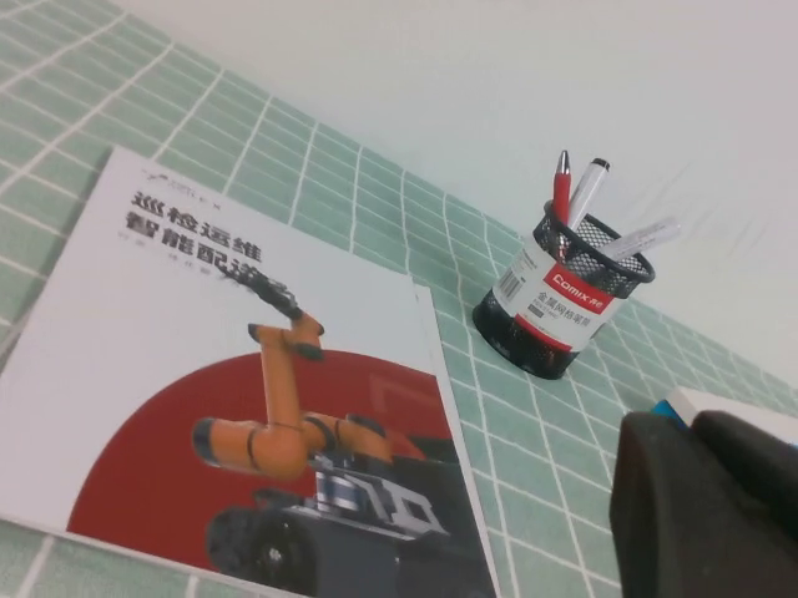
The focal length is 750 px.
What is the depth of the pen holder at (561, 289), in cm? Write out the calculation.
Physical size ~ 7.5 cm
Opposite edges: (517, 256), (598, 328)
Size in pixels = sqrt((598 - 517)**2 + (328 - 256)**2) = 108 px
Depth = focal length * physical size / size in pixels = 750 * 7.5 / 108 = 52.1 cm
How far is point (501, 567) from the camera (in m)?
0.352
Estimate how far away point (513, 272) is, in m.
0.533
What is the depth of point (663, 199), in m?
0.770
